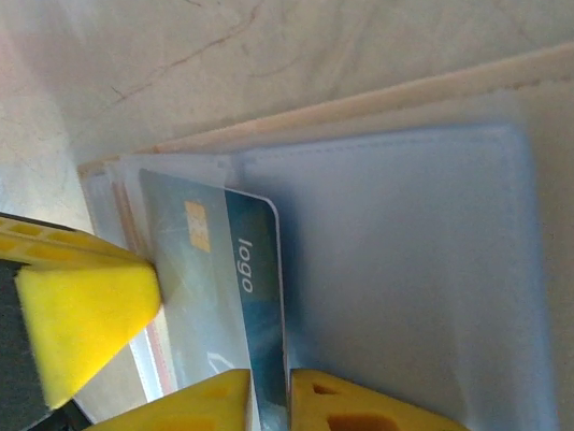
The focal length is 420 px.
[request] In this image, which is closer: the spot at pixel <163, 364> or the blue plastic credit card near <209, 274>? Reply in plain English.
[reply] In the comparison between the spot at pixel <163, 364> and the blue plastic credit card near <209, 274>, the closer to the camera is the blue plastic credit card near <209, 274>.
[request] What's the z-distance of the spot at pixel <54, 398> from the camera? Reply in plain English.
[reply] From where the picture was taken, the spot at pixel <54, 398> is about 0.09 meters away.
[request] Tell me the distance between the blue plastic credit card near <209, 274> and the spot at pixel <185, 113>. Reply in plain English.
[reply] A straight line from the blue plastic credit card near <209, 274> to the spot at pixel <185, 113> would be 0.04 meters long.
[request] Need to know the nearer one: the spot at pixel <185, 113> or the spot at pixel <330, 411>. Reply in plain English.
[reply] Comparing how far the spot at pixel <185, 113> and the spot at pixel <330, 411> are from the camera, the nearer is the spot at pixel <330, 411>.
